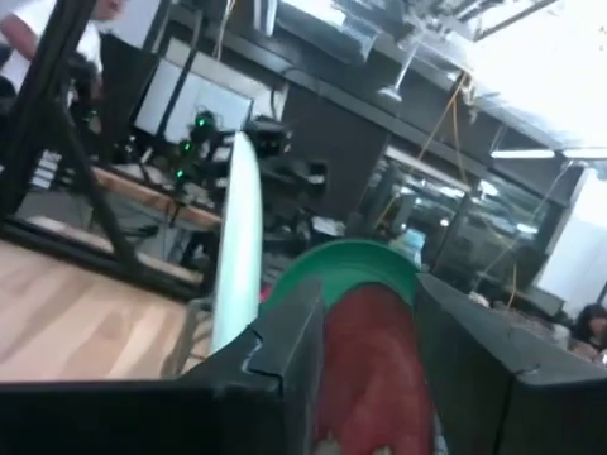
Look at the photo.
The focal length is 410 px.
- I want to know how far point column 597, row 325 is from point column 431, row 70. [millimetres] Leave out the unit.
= 3048
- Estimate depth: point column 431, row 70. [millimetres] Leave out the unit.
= 4486
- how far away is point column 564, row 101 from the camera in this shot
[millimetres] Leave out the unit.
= 3636
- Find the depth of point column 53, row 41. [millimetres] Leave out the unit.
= 625
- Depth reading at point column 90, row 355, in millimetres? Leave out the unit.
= 479
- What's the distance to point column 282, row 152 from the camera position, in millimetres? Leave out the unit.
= 658
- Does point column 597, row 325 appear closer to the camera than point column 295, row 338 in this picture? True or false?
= false
